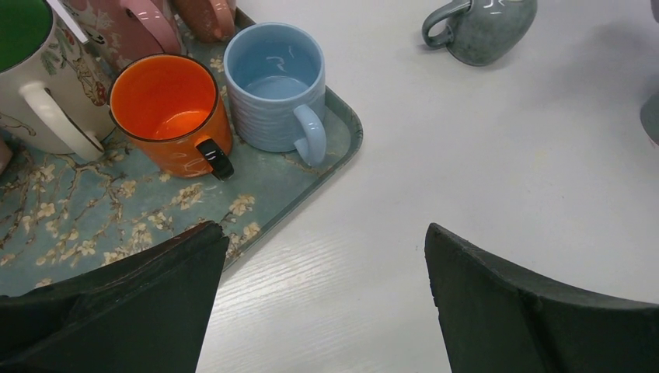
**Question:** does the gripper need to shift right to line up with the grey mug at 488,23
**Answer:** Yes.

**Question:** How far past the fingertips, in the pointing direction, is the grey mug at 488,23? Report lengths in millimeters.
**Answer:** Estimated 300 mm.

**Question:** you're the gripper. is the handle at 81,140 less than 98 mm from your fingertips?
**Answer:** No.

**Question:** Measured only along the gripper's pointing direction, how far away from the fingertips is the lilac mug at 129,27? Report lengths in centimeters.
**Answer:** 21.7 cm.

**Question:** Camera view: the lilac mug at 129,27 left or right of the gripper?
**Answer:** Easy: left.

